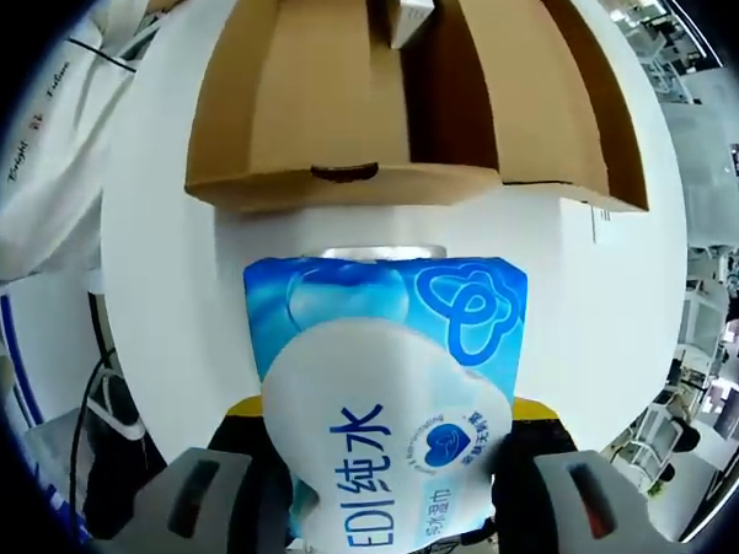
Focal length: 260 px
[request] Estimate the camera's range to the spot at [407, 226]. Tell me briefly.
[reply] The spot at [407, 226] appears at a camera distance of 198 millimetres.
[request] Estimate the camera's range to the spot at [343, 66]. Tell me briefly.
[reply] The spot at [343, 66] appears at a camera distance of 175 millimetres.
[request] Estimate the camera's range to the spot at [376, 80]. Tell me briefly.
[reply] The spot at [376, 80] appears at a camera distance of 179 millimetres.
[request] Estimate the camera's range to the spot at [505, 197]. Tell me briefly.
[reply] The spot at [505, 197] appears at a camera distance of 205 millimetres.
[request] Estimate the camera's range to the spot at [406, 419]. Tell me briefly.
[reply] The spot at [406, 419] appears at a camera distance of 61 millimetres.
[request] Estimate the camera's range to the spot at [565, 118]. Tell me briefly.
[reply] The spot at [565, 118] appears at a camera distance of 121 millimetres.
